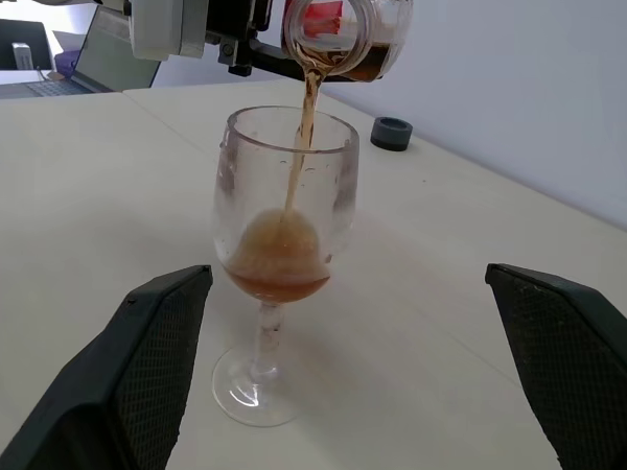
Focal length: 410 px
Between point (56, 273) and point (584, 467), the one that lies farther from the camera is point (56, 273).
Ranking point (180, 279) and point (294, 243) by depth, the farther comes out as point (294, 243).
In camera coordinates, point (248, 165) has a depth of 16.2 centimetres.
From the lens, point (203, 23) is about 18.3 centimetres away.
The estimated depth of point (300, 435) from the camera is 24.7 centimetres.
Measured in 3D, the distance from point (584, 467) to point (180, 279) is 8.0 centimetres.
The direct distance between point (56, 273) and point (248, 165) works out to 24.8 centimetres.
